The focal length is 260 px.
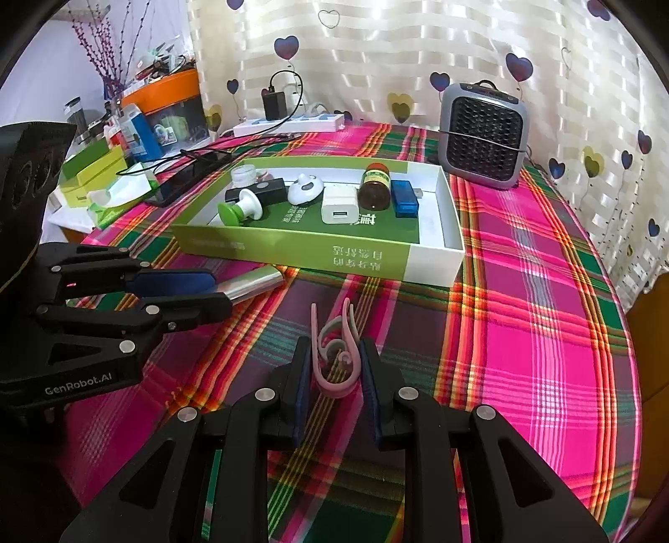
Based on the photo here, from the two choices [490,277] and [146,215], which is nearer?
[490,277]

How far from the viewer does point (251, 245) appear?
0.188 m

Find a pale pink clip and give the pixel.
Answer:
[335, 355]

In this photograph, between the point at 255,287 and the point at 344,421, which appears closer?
the point at 344,421

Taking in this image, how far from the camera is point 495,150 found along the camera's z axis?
0.239 m

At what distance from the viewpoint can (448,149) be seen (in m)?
0.271

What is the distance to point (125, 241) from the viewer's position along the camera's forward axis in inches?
10.06

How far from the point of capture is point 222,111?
513 millimetres

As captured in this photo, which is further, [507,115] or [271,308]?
[507,115]

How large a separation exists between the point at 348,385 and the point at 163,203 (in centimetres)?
34.9

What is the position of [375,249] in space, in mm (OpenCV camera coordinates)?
(27, -20, 163)

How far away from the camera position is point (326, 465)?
0.104 m

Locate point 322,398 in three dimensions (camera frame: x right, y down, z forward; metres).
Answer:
(-0.006, 0.064, 0.129)

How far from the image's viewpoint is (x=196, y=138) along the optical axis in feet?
1.742

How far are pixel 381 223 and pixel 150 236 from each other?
0.873ft

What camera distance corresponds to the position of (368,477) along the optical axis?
98 mm

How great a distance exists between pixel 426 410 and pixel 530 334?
132mm

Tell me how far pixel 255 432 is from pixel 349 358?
5.8cm
